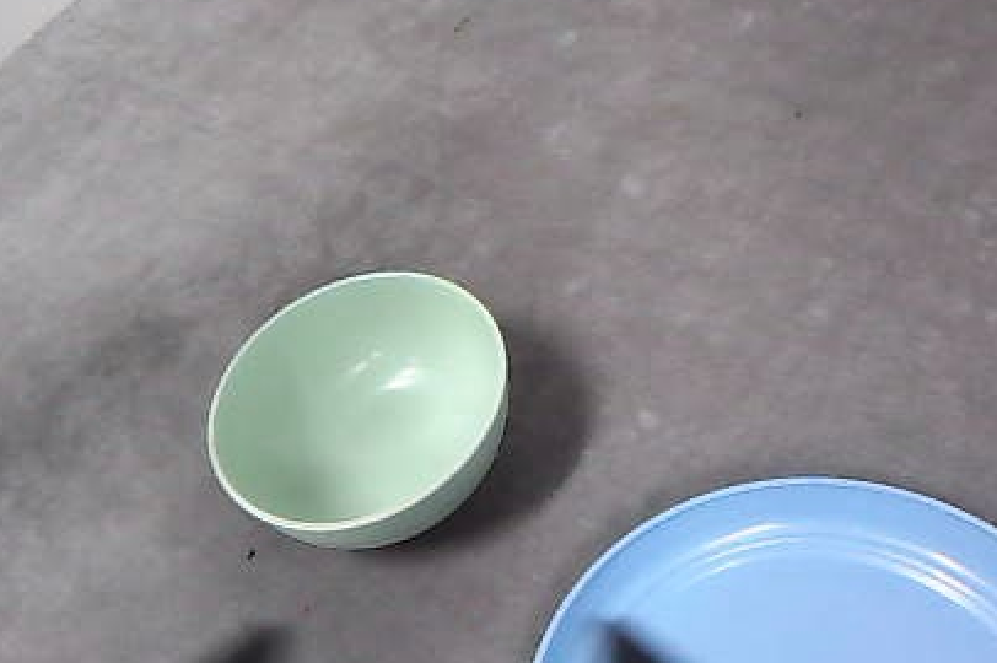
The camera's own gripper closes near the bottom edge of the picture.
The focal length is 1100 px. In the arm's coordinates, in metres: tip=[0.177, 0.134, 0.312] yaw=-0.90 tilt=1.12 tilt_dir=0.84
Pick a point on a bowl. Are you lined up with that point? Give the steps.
Bowl: at (359, 403)
Spot straight below the gripper: below the image
Gap right in the image ≈ -0.122 m
Gap up in the image ≈ 0.277 m
Image right, in the arm's axes = (cos(yaw), sin(yaw)) = (cos(-0.90), sin(-0.90)) = (0.622, -0.783)
Image up, in the arm's axes = (-sin(yaw), cos(yaw)) = (0.783, 0.622)
Move = gap right × image right + gap up × image up = -0.122 × (0.622, -0.783) + 0.277 × (0.783, 0.622) = (0.141, 0.268) m
Target = tip + move = (0.177, 0.134) + (0.141, 0.268) = (0.318, 0.402) m
Length of the move = √(0.141² + 0.268²) = 0.303 m
Lined up (within 0.02 m)? 0.303 ≥ 0.02, so no
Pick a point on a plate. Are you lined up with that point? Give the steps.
Plate: at (956, 620)
Spot straight below the gripper: below the image
Gap right in the image ≈ 0.101 m
Gap up in the image ≈ 0.143 m
Image right, in the arm's axes = (cos(yaw), sin(yaw)) = (cos(-0.90), sin(-0.90)) = (0.622, -0.783)
Image up, in the arm's axes = (-sin(yaw), cos(yaw)) = (0.783, 0.622)
Move = gap right × image right + gap up × image up = 0.101 × (0.622, -0.783) + 0.143 × (0.783, 0.622) = (0.175, 0.010) m
Target = tip + move = (0.177, 0.134) + (0.175, 0.010) = (0.352, 0.144) m
Length of the move = √(0.175² + 0.010²) = 0.175 m
Lined up (within 0.02 m)? 0.175 ≥ 0.02, so no
